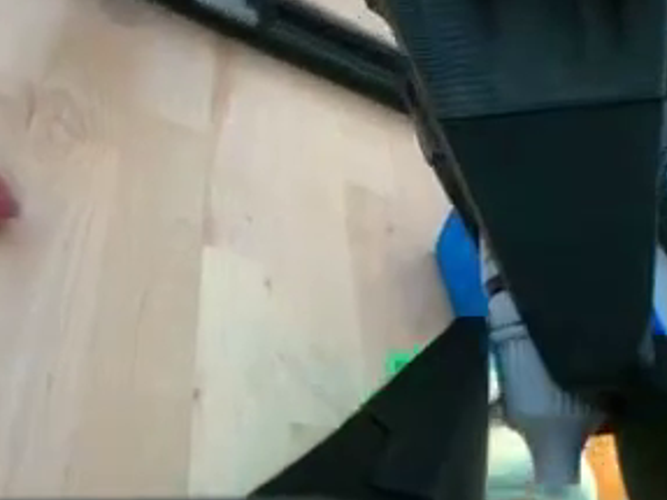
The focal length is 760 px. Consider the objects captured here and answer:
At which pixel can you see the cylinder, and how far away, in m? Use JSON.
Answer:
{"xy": [535, 426], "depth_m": 0.100}

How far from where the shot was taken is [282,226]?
45.5 cm

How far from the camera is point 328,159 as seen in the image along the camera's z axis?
1.720 feet

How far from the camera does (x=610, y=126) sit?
0.089m

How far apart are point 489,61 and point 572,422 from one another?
0.161 ft

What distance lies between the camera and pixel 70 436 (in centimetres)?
31.5

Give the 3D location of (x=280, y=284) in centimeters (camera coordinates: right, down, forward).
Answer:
(-2.7, 1.9, 42.2)

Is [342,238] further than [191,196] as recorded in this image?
Yes

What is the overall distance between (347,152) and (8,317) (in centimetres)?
26.6

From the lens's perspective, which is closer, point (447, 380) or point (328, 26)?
point (447, 380)

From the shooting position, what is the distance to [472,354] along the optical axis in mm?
90

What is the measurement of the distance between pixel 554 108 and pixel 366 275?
0.373 metres

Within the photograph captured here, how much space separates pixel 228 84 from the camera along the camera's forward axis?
521 millimetres

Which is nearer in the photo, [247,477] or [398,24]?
[398,24]

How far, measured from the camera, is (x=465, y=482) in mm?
76

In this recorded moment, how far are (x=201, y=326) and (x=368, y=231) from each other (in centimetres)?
15.0

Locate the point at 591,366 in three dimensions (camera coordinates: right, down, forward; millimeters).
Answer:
(31, 14, 89)

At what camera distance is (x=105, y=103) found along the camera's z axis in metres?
0.450
